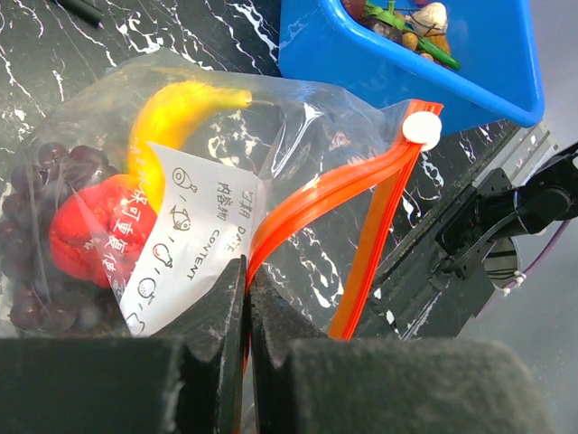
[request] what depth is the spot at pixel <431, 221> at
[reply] ~51.4 cm
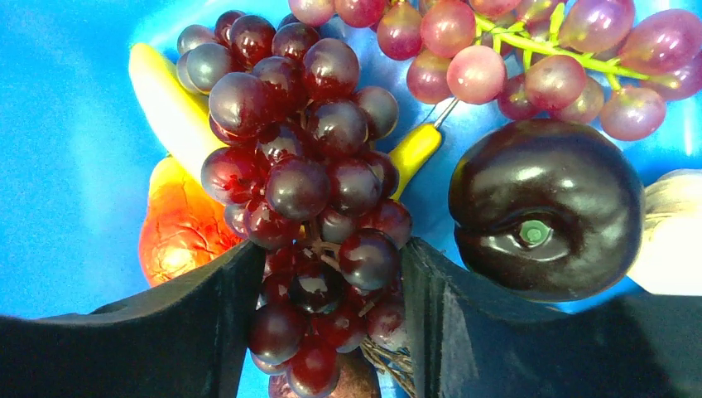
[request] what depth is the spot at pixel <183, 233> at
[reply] ~15.9 cm
